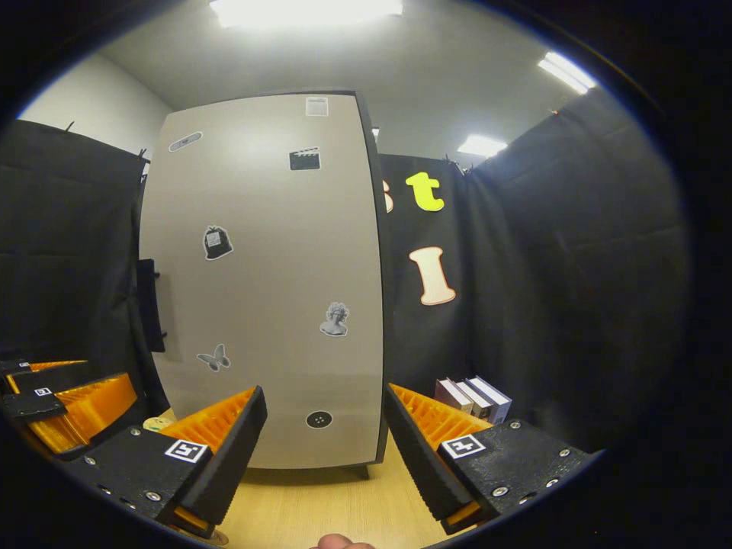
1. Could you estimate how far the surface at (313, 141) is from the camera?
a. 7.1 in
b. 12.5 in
b.
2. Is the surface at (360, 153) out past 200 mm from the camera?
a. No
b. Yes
b.
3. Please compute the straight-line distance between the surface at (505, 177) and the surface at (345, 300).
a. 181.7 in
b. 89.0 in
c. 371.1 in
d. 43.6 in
d.
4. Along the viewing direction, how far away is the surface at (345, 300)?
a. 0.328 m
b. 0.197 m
a.
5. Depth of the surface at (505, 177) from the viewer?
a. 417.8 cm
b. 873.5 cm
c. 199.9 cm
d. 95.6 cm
d.
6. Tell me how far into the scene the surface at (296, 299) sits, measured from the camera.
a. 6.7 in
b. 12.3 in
b.
